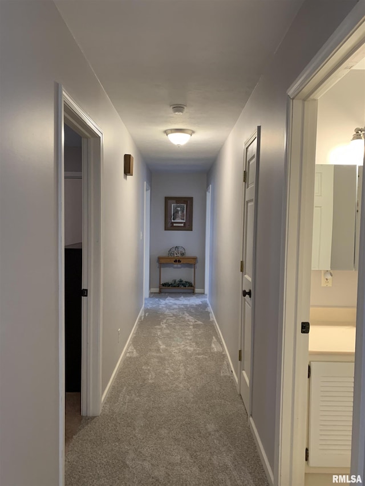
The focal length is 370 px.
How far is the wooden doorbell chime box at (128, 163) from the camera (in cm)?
364.9
